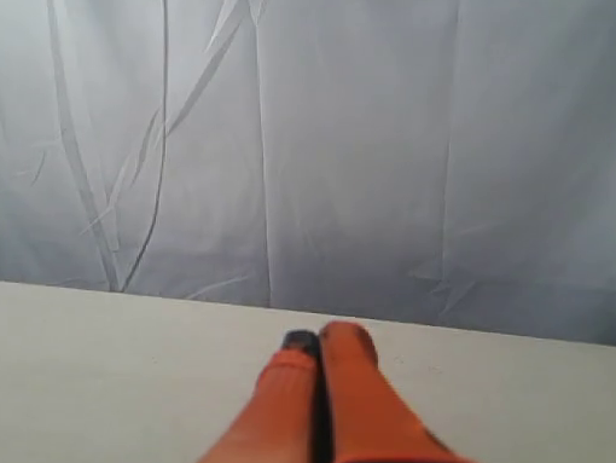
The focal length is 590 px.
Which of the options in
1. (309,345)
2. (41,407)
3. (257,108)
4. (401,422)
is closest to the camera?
(401,422)

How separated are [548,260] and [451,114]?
8.79 inches

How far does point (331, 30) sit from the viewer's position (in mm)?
717

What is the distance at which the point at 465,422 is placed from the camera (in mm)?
550

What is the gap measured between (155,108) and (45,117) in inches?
6.76

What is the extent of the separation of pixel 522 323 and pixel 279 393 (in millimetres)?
762

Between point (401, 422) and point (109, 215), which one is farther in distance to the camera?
point (109, 215)

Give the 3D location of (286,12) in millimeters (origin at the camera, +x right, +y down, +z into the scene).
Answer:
(-26, -267, 722)

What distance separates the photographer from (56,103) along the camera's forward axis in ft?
2.77

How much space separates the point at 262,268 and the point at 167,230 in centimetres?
15.3

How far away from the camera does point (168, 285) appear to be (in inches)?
35.86

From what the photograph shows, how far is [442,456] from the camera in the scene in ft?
0.24

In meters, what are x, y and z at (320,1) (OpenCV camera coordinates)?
(0.015, -0.275, 0.708)

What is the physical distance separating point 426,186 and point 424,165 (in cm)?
2.9

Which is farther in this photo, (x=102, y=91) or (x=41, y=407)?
(x=102, y=91)

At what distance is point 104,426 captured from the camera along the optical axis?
54.8 centimetres

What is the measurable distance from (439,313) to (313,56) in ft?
1.25

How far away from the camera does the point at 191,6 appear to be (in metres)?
0.75

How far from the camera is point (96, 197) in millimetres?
886

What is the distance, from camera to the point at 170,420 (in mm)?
555

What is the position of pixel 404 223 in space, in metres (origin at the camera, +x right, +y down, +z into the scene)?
(0.126, -0.011, 0.781)

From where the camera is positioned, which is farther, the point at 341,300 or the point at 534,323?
the point at 341,300

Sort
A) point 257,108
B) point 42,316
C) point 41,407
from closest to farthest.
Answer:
point 41,407 → point 42,316 → point 257,108
